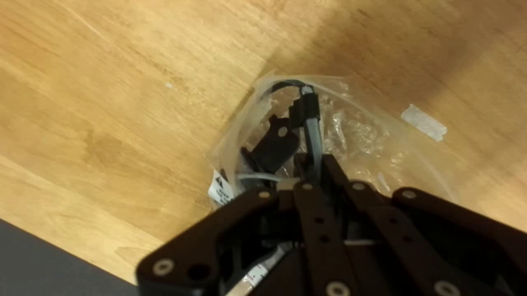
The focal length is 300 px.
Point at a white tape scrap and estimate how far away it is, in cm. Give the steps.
Pixel: (416, 117)
Opposite edges: (405, 110), (443, 135)
Size in the image = √((443 − 405)² + (135 − 110)²) = 45 px
Physical size ≈ 3.9 cm
Distance = focal length × physical size / size in the image = 300 × 3.9 / 45 = 26.0 cm
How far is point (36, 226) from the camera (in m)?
0.309
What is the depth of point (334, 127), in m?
0.252
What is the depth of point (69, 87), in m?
0.254
